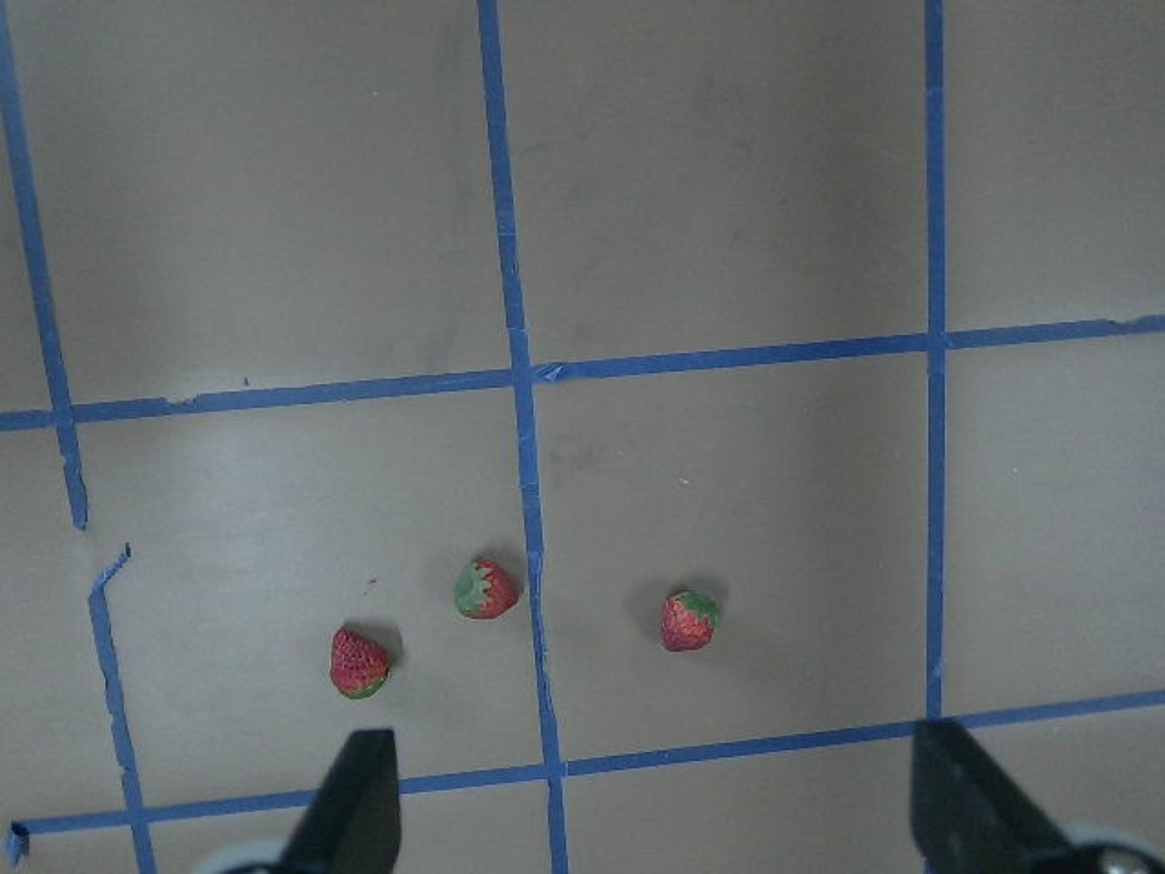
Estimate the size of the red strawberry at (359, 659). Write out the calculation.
True span ≈ 3.3 cm
Edge pixels: (357, 698), (361, 637)
Apparent span = √((361 - 357)² + (698 - 637)²) = 61 px
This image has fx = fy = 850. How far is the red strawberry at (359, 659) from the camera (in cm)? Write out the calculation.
Distance from the camera = focal length × true span / apparent span = 850 × 3.3 / 61 = 46.0 cm
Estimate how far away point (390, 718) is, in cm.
49.1
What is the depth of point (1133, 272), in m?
0.478
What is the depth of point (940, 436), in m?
0.487
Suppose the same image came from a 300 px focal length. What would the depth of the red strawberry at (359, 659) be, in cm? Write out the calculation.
Distance from the camera = focal length × true span / apparent span = 300 × 3.3 / 61 = 16.2 cm
